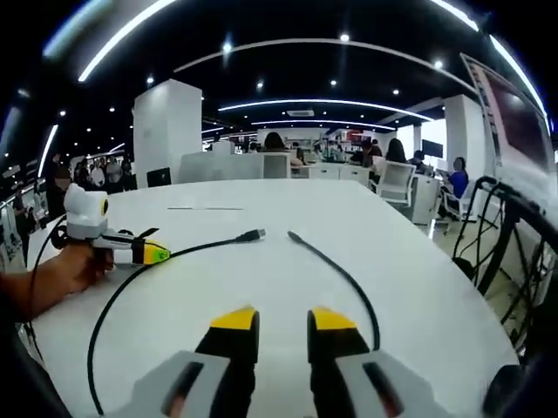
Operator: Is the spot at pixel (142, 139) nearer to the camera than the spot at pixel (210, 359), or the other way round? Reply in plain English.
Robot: Comparing how far the spot at pixel (210, 359) and the spot at pixel (142, 139) are from the camera, the nearer is the spot at pixel (210, 359).
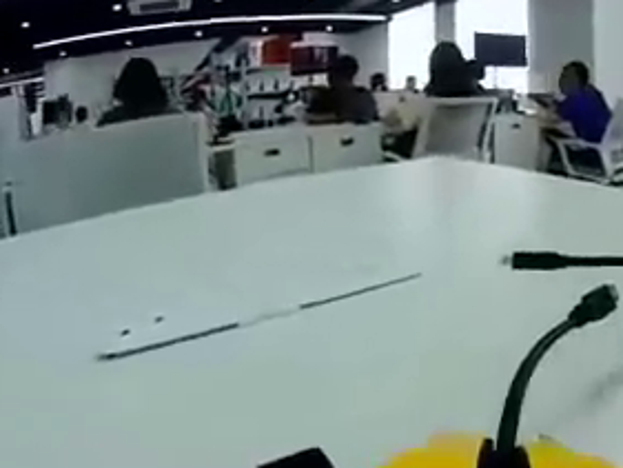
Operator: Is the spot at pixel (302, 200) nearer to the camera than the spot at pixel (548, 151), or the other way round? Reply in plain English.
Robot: Comparing how far the spot at pixel (548, 151) and the spot at pixel (302, 200) are from the camera, the nearer is the spot at pixel (302, 200).
